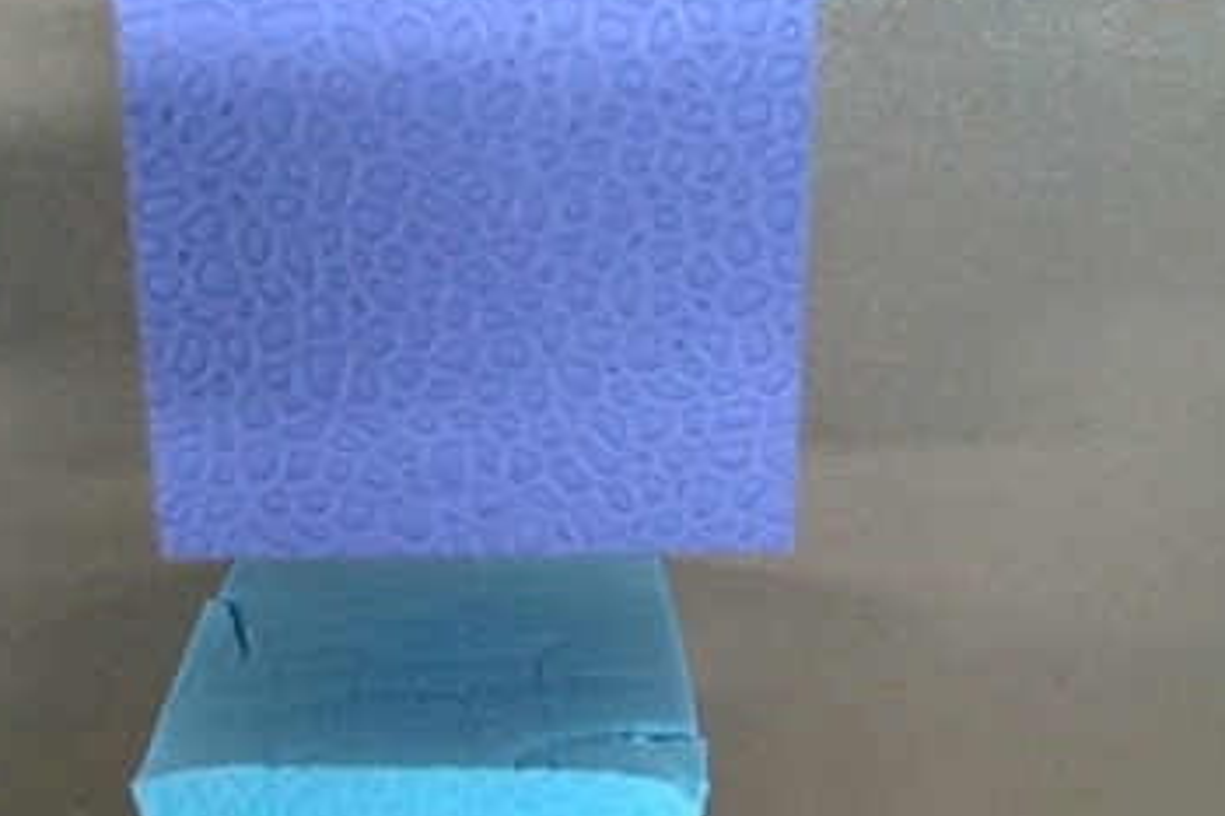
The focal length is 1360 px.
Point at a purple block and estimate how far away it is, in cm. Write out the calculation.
Pixel: (470, 141)
Endpoints: (135, 225), (806, 215)
Apparent size = sqrt((806 - 135)^2 + (225 - 215)^2) = 671 px
Actual size: about 5.8 cm
Distance = focal length * actual size / apparent size = 1360 * 5.8 / 671 = 11.8 cm
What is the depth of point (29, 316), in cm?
18.1
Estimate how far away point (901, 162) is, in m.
0.174
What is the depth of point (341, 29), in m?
0.112
